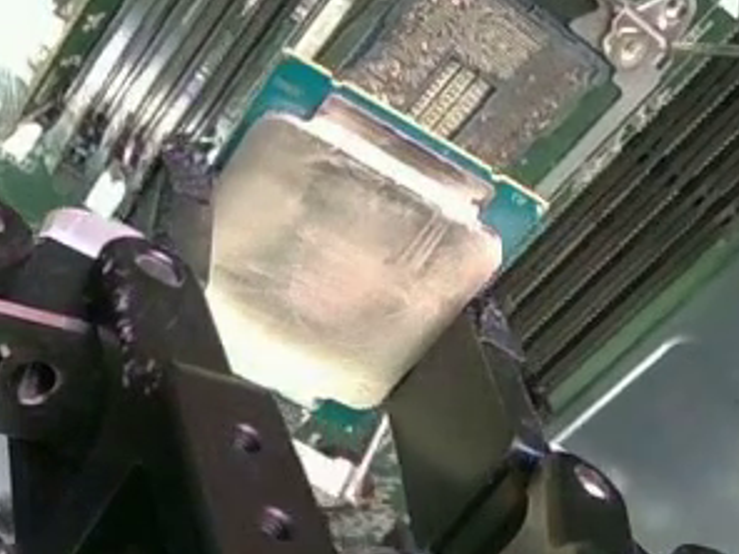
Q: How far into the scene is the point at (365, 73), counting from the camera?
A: About 23.7 cm
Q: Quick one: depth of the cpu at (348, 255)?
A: About 14.5 cm
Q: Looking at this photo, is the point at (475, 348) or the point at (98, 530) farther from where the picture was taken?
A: The point at (475, 348)
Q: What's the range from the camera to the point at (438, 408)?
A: About 14.6 cm
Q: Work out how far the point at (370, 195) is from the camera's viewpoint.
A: About 14.0 cm
